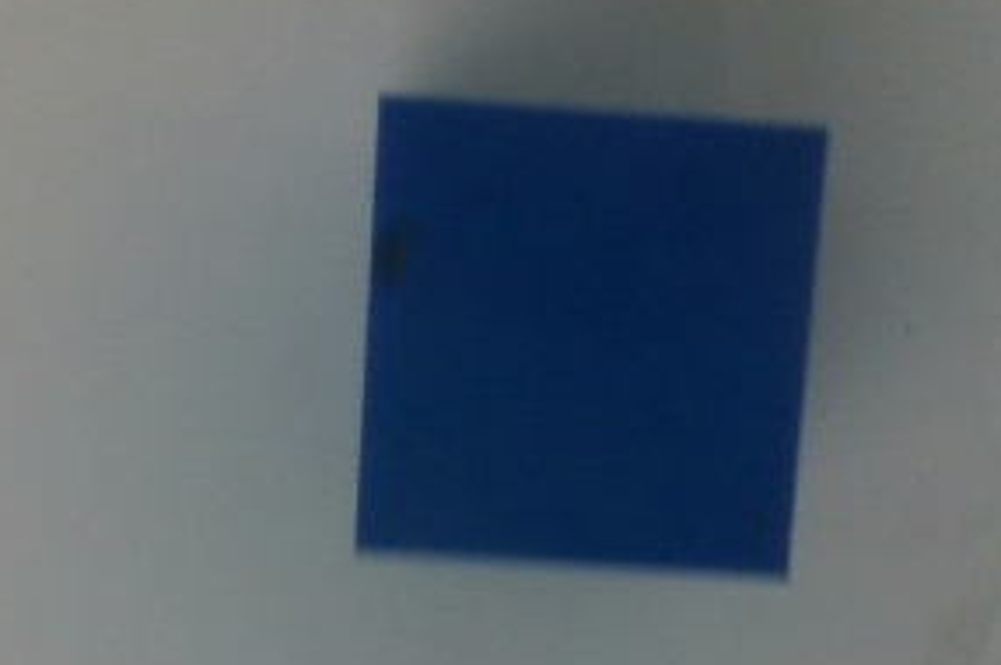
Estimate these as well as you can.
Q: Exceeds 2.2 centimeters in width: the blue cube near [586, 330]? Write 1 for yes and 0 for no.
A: 1
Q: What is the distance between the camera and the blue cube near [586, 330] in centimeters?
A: 17.0 centimeters
